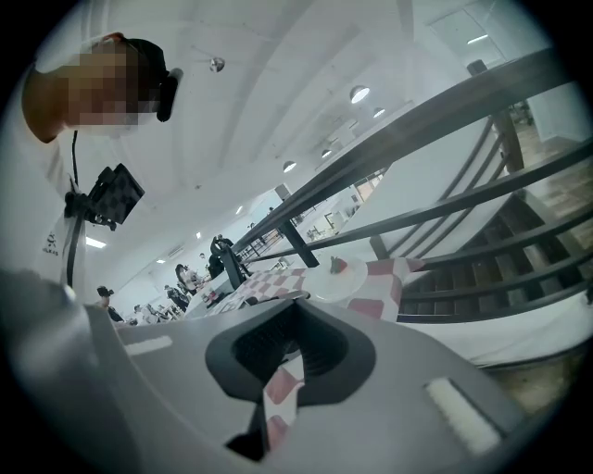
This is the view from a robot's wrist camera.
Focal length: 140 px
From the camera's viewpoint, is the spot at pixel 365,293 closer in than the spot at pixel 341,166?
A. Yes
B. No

A

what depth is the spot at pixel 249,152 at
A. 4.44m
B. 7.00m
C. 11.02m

A

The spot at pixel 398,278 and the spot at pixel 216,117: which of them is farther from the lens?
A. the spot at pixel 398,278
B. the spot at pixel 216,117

B

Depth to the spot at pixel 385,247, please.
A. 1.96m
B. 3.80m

A

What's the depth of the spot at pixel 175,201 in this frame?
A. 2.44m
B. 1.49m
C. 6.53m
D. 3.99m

D

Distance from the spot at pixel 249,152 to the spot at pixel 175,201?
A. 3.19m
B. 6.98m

A

